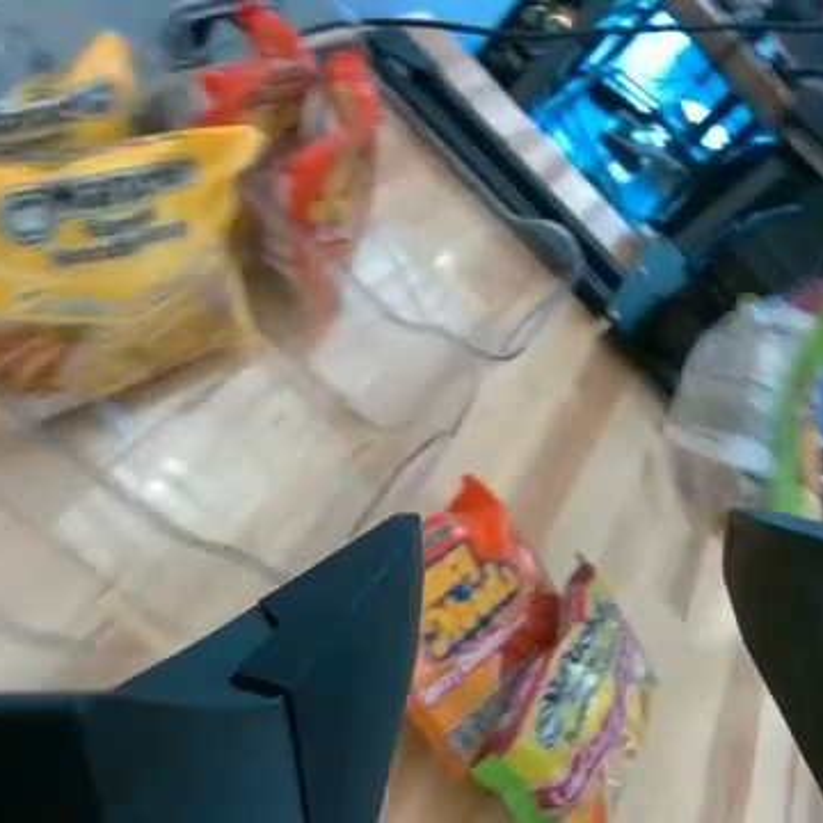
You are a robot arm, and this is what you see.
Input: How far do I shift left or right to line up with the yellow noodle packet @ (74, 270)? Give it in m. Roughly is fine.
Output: Left: 0.19 metres.
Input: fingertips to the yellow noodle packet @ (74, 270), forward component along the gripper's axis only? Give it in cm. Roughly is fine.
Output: 20 centimetres.
